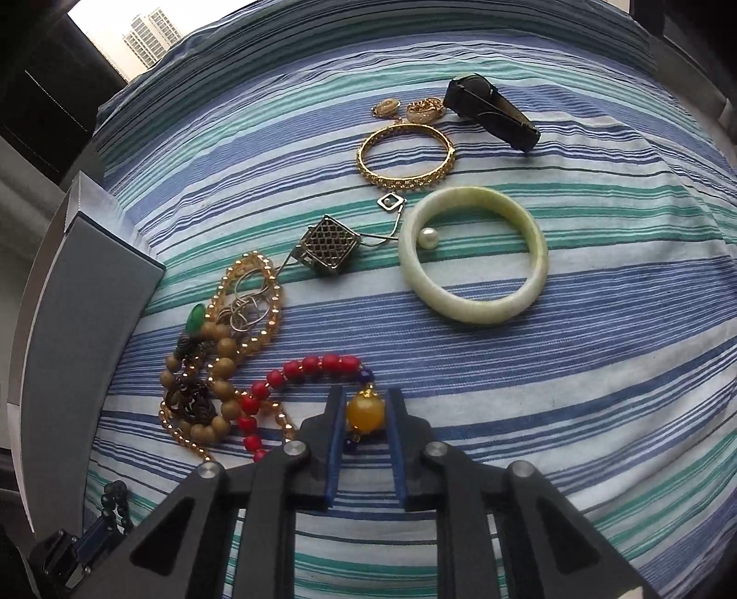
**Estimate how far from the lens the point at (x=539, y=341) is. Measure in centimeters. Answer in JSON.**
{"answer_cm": 11.5}

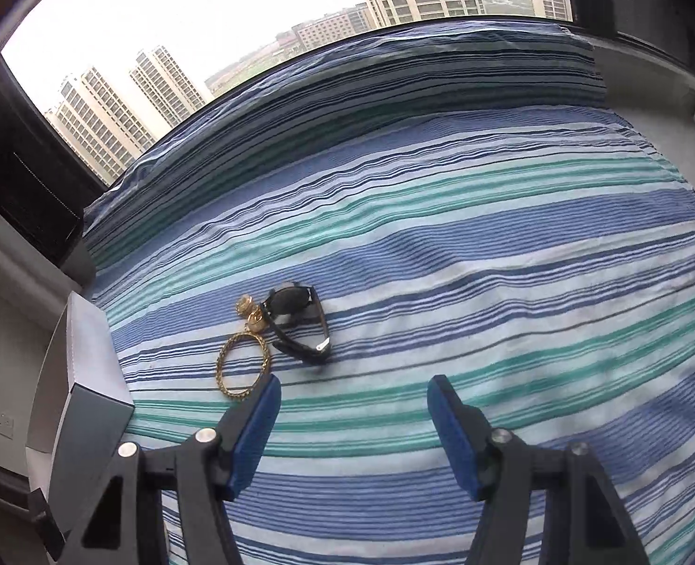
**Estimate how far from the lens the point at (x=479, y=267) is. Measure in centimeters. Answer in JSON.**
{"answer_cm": 21.3}

